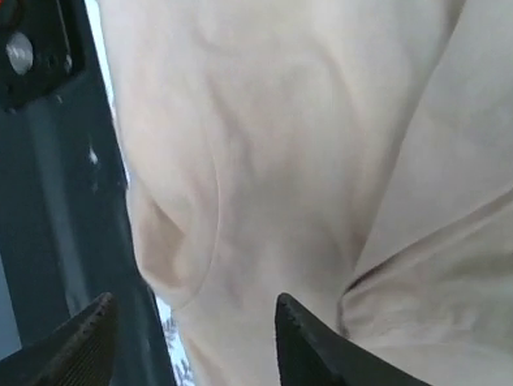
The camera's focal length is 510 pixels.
- Along the gripper's pointing direction, how far is the fingertip plane from the dark frame rail at (56,245)? Use inches.
- 4.1 in
- What lateral correction lines the TCP up with the dark frame rail at (56,245)? Use inches.
- left 3.2 in
